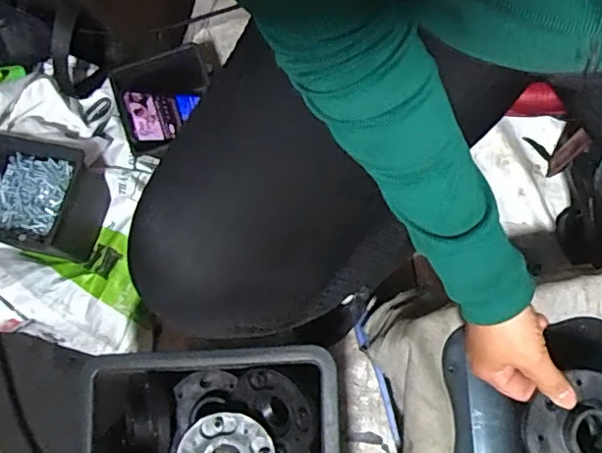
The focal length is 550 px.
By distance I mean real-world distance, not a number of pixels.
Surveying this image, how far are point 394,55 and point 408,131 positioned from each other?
0.166ft

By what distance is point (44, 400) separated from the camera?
78.9 centimetres

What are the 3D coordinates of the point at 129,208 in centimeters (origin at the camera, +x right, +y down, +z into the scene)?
(-24.0, -2.5, 78.7)

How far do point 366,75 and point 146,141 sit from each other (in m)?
0.460

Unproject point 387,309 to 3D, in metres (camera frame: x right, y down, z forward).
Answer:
(0.101, 0.096, 0.639)

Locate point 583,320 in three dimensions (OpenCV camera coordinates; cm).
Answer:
(28.1, 9.4, 53.7)

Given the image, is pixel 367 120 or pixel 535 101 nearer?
pixel 367 120

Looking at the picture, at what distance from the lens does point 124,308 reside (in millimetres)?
762

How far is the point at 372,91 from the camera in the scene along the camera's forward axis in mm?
360

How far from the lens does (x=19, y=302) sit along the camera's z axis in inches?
28.52

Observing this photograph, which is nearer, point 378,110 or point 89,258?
point 378,110

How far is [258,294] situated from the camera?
0.403 m

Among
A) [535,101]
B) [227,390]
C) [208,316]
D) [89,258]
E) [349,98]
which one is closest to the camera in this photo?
[349,98]

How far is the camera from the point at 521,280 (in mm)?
405

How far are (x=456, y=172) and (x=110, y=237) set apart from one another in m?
0.545

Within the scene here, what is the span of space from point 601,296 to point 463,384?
0.561 feet

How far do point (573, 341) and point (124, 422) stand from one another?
0.460 m

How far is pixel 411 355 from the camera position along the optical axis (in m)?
0.533

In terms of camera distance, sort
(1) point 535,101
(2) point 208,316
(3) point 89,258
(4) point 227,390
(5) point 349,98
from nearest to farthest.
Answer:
(5) point 349,98
(2) point 208,316
(1) point 535,101
(4) point 227,390
(3) point 89,258

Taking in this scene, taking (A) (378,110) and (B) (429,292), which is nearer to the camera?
(A) (378,110)

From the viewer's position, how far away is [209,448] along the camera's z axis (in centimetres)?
55.6

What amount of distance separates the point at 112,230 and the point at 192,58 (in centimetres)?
27.2

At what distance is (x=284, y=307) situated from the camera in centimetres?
42.5
